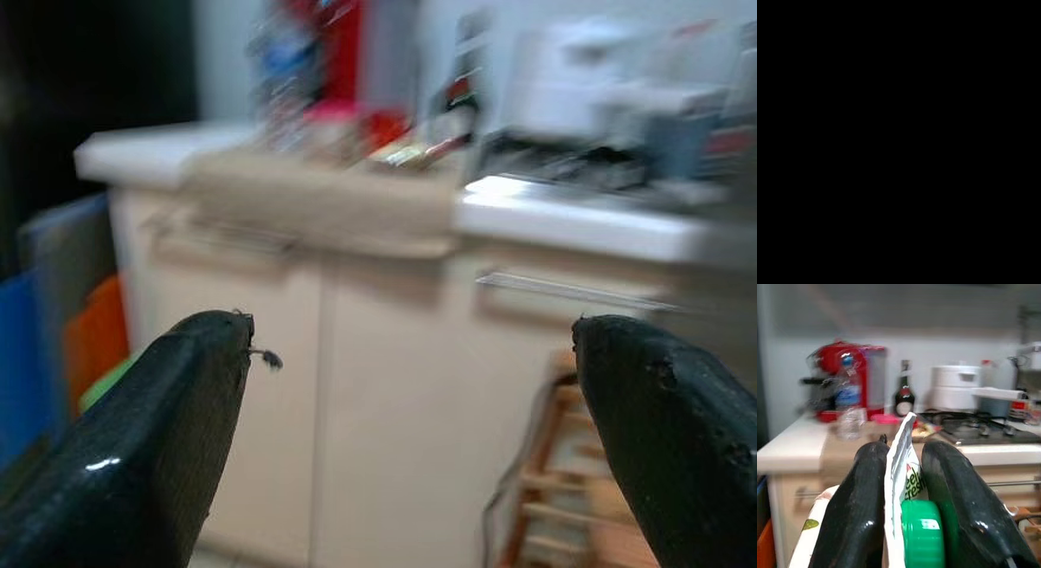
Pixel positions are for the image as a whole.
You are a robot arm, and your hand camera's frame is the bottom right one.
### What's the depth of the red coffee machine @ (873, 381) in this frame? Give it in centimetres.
84.4 cm

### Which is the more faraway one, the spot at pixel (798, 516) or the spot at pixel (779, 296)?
the spot at pixel (779, 296)

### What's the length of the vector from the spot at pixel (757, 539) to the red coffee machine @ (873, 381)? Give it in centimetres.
56.9 cm

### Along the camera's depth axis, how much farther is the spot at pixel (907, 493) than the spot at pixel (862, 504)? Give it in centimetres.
3.3 cm

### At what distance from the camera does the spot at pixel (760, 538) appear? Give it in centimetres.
52.5 cm

